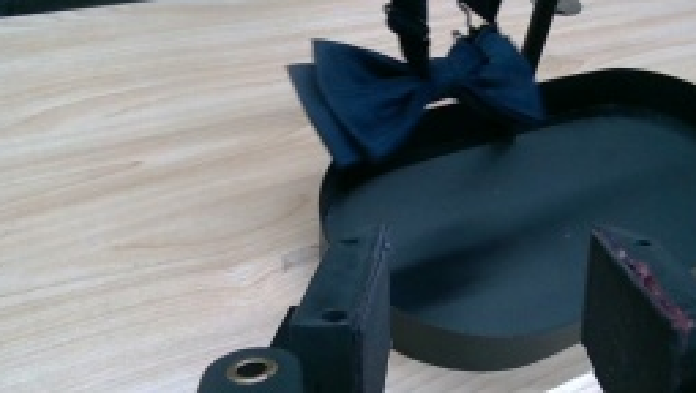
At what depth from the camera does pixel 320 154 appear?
359 millimetres

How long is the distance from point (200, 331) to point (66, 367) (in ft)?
0.173

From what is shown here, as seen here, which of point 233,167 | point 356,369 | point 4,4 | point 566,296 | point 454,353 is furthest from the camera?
point 4,4

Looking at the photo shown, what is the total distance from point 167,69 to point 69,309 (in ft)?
0.620

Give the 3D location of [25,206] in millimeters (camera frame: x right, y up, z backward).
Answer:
(-158, -6, -319)

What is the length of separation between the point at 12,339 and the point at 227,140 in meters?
0.153

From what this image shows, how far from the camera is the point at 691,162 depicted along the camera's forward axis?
1.206 feet

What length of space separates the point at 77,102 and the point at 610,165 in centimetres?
32.8

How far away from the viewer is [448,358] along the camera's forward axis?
252 millimetres

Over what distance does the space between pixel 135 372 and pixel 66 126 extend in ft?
0.565

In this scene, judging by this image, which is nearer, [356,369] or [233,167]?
[356,369]

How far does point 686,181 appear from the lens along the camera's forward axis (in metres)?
0.354

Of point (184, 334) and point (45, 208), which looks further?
point (45, 208)

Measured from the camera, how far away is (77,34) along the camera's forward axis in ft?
1.428

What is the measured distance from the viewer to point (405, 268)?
0.296 meters

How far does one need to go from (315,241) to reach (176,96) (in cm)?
14.7

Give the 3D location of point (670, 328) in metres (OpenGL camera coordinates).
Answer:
(0.040, -0.016, -0.067)

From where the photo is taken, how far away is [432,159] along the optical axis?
35.6 centimetres

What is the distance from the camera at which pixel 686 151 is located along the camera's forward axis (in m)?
0.377

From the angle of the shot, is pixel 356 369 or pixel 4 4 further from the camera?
pixel 4 4

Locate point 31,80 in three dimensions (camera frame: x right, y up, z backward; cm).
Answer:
(-18.9, 6.9, -39.4)

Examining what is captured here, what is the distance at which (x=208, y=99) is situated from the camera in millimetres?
392

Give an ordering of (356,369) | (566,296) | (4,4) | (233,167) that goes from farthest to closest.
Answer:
1. (4,4)
2. (233,167)
3. (566,296)
4. (356,369)
